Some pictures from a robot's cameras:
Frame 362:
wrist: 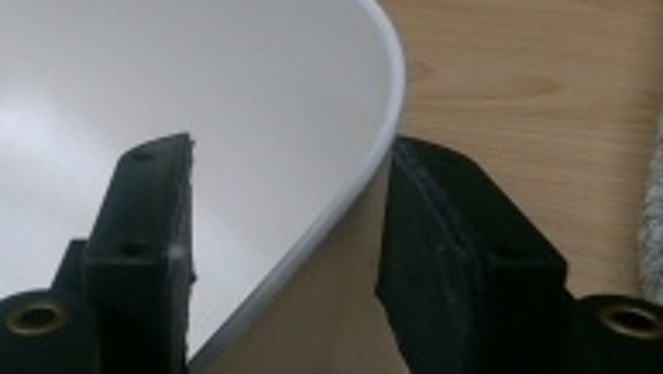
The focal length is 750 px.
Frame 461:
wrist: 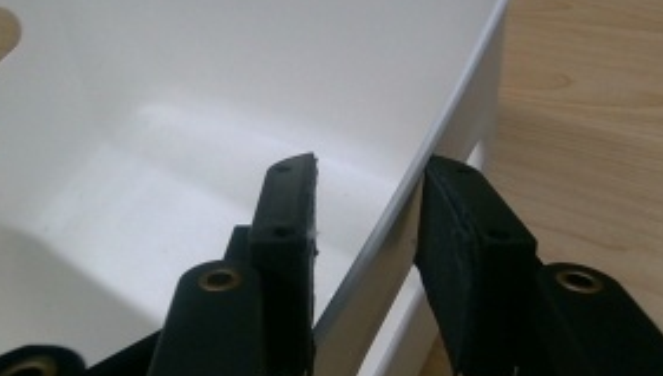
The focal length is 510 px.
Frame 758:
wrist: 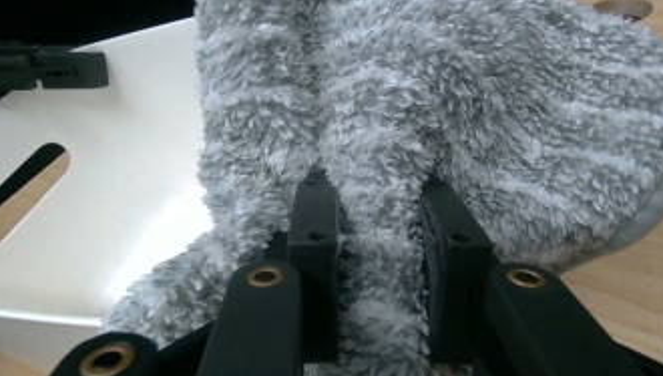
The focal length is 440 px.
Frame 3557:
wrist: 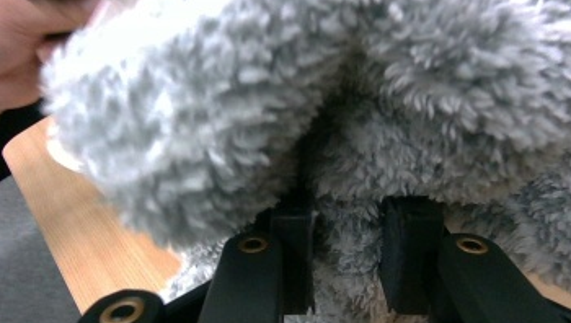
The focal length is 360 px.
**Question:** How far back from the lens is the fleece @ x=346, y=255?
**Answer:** 89 millimeters.

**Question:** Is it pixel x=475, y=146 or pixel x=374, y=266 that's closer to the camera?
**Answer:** Pixel x=475, y=146.

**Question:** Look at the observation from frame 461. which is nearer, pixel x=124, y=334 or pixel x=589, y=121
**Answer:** Pixel x=124, y=334.

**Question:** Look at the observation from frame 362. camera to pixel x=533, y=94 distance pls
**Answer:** 305 millimeters.

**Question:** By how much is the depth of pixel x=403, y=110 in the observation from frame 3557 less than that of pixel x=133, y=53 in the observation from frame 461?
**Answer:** 225 millimeters.

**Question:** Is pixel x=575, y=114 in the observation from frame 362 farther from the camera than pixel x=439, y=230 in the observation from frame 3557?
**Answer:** Yes.

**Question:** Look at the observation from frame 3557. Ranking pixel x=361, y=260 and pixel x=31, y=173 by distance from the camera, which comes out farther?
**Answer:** Pixel x=31, y=173.

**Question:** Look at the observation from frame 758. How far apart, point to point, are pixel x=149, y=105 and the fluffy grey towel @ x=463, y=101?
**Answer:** 268 millimeters.

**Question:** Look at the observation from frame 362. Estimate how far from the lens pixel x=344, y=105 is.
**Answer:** 180 millimeters.

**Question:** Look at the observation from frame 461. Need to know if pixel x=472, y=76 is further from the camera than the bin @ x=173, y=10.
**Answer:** No.

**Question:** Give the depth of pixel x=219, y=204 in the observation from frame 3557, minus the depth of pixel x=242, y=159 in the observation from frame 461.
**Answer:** -215 millimeters.

